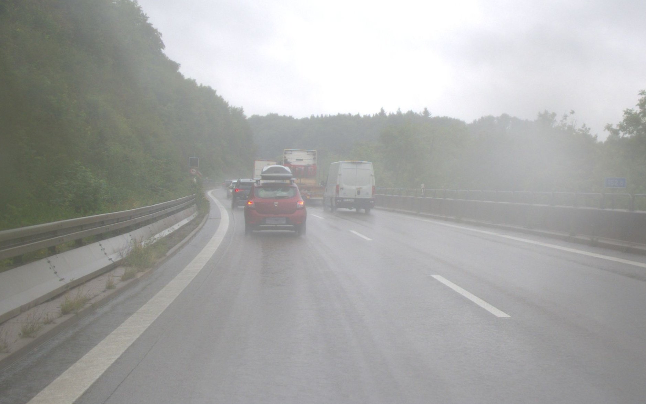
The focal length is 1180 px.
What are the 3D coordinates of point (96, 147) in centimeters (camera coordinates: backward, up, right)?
(-4142, 191, -795)

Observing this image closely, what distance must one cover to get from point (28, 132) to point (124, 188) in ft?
10.7

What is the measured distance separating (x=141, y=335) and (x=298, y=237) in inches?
787

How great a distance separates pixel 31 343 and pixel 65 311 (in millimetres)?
2454

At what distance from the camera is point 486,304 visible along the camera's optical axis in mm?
14791

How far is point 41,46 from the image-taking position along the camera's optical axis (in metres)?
48.8

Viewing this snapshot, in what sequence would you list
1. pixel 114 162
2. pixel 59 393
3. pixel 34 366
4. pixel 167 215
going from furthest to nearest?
pixel 114 162 > pixel 167 215 > pixel 34 366 > pixel 59 393

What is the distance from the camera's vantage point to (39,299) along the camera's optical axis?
13.0 metres

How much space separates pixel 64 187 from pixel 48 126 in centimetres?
725

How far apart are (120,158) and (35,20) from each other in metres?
16.9

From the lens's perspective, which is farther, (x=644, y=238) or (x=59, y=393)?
(x=644, y=238)

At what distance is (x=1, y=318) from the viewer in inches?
440

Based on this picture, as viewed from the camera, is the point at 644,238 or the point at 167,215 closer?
the point at 644,238

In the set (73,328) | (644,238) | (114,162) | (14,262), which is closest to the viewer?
(73,328)

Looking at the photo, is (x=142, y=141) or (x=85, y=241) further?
(x=142, y=141)

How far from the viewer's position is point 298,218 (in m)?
31.6

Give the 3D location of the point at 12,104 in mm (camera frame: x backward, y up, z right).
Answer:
(-32940, 2703, -8672)

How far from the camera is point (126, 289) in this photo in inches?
618

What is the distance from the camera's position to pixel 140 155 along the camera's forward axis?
49344 mm

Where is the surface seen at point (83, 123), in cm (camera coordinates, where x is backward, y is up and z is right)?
(-4264, 281, -865)

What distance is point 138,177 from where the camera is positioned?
138 feet

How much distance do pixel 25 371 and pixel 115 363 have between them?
0.78 meters

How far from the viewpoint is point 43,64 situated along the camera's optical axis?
41066mm
